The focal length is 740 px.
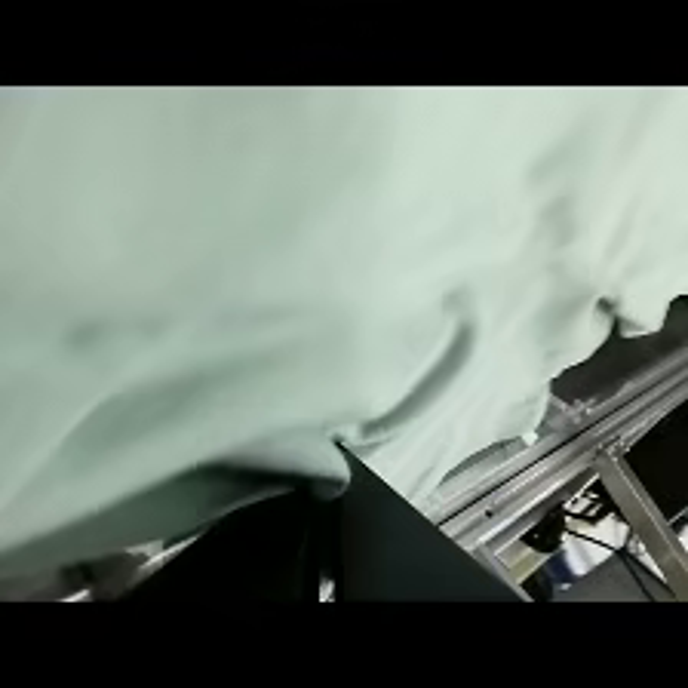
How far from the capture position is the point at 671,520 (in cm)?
66.6

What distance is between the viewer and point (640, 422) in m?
0.585

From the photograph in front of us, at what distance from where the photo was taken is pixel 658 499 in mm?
676

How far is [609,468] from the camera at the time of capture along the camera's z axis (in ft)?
1.817

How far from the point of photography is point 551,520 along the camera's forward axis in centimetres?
71.8

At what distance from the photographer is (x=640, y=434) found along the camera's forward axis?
23.55 inches

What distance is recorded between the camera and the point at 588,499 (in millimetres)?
720

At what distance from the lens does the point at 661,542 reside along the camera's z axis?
531mm

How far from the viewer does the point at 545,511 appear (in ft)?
2.237

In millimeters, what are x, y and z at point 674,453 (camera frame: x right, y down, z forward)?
(322, 89, 671)
